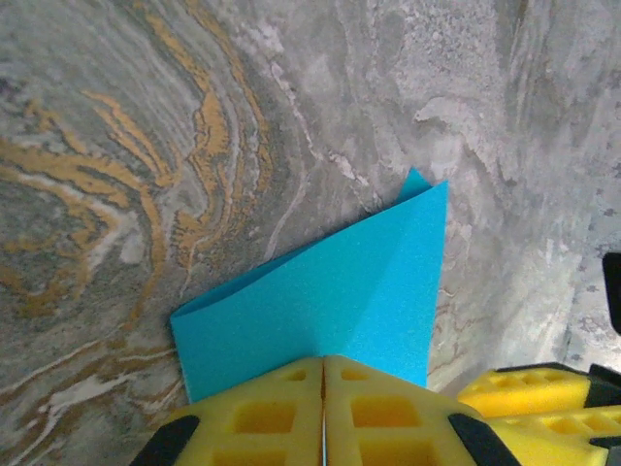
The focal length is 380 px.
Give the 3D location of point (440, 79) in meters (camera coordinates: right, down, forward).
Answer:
(0.038, -0.047, 0.116)

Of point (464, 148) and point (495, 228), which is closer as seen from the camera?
point (464, 148)

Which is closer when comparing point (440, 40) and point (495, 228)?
point (440, 40)

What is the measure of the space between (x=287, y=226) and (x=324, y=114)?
2.5 cm

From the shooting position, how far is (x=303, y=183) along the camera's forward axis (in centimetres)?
8.1

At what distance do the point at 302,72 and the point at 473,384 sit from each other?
16.2cm

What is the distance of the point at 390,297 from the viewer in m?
0.115

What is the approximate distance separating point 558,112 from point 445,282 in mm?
166

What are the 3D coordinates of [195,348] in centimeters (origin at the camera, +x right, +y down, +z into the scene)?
(-2.1, 2.0, 6.7)

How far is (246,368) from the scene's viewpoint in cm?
7.6

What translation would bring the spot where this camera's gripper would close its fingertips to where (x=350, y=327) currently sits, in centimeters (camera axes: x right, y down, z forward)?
(0.8, -1.0, 0.9)

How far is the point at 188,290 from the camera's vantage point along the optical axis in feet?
0.214

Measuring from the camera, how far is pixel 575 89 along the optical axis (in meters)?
0.264

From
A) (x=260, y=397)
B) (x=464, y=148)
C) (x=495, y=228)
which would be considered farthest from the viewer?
(x=495, y=228)

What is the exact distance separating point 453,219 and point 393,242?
4.8cm

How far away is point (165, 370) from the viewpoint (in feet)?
0.213

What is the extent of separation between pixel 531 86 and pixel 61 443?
0.721ft

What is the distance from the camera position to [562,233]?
341 mm

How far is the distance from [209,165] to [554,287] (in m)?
0.404

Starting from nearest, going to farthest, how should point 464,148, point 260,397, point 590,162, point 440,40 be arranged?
point 260,397 < point 440,40 < point 464,148 < point 590,162

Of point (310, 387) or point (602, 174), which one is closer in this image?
point (310, 387)

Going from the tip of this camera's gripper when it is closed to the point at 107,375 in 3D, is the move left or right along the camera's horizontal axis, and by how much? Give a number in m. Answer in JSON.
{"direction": "left", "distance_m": 0.033}

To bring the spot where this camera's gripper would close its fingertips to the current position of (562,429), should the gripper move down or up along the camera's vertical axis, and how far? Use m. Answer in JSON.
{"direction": "down", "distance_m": 0.037}

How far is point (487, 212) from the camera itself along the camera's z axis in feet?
0.574

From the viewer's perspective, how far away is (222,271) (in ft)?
0.229

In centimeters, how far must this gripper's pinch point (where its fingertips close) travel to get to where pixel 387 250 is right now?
3.9

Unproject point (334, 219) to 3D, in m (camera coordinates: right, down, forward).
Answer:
(0.005, -0.003, 0.091)
